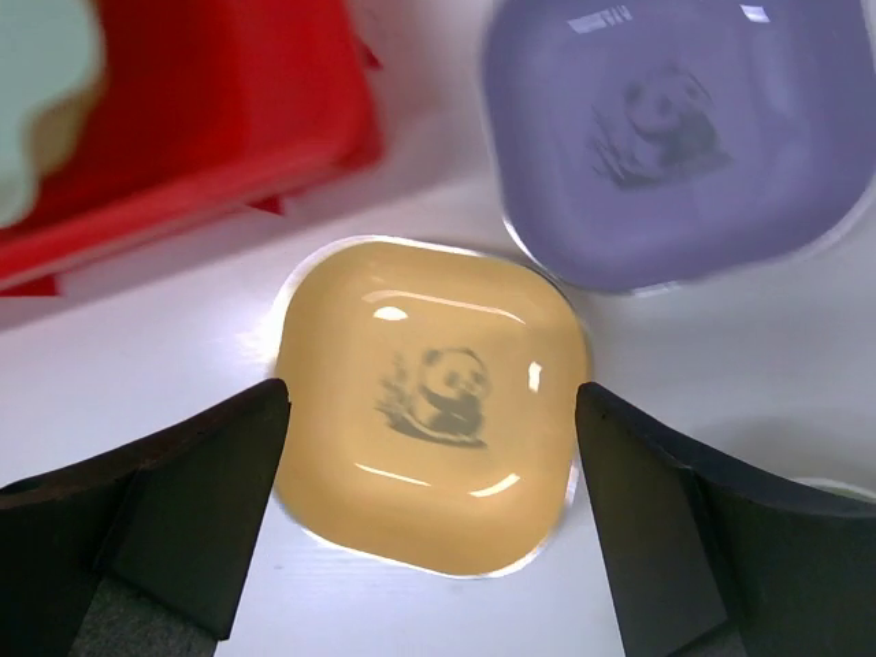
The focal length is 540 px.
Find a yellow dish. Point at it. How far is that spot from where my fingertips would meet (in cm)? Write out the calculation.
Where the fingertips would meet: pixel (428, 393), depth ≈ 14.9 cm
Yellow dish: pixel (433, 363), depth ≈ 26.6 cm
Forward = object depth - fingertip depth = 26.6 - 14.9 = 11.7 cm
Right of the fingertips ≈ -0.3 cm
Down from the fingertips ≈ 0.0 cm
Distance = √(forward² + right² + down²) = √(11.7² + (-0.3)² + 0.0²) = 11.7 cm
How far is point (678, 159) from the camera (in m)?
0.238
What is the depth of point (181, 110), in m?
0.284
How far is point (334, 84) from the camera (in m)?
0.189
